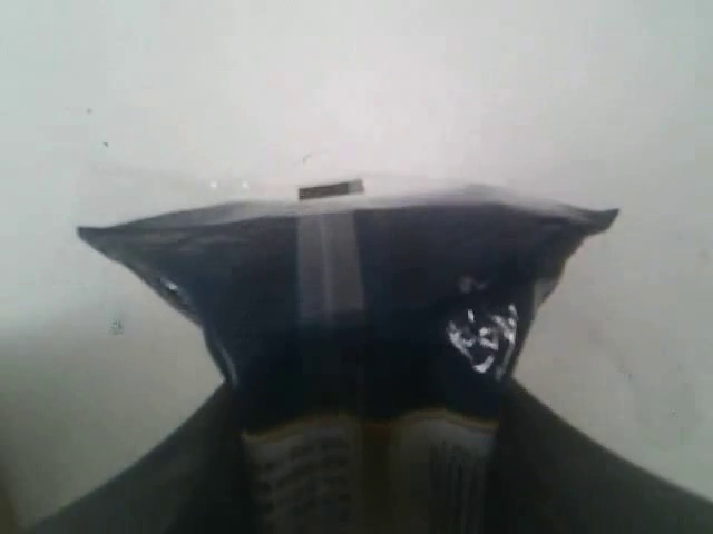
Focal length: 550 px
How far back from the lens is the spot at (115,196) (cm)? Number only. 28.2
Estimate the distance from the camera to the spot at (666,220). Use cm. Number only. 25.6
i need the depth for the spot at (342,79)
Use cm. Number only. 28.6
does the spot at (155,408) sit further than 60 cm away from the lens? No
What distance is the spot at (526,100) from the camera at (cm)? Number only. 27.4
